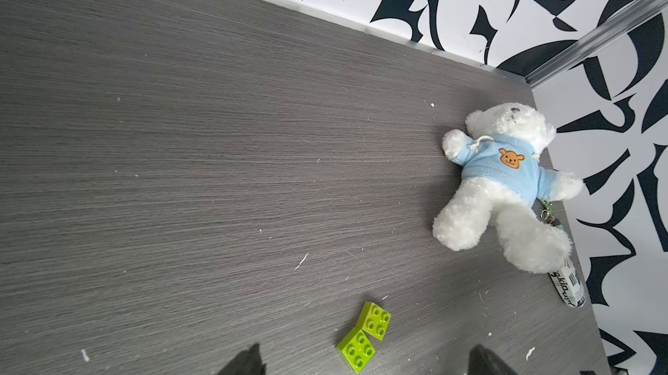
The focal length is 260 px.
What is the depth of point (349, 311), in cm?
32.6
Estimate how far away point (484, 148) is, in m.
0.429
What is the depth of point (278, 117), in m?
0.335
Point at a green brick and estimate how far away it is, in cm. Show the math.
Location: (373, 321)
Edges: (360, 315), (387, 325)
Apparent size = √((387 − 360)² + (325 − 315)²) = 29 px
Real size ≈ 3.7 cm
Distance = focal length × real size ÷ apparent size = 260 × 3.7 ÷ 29 = 33.2 cm
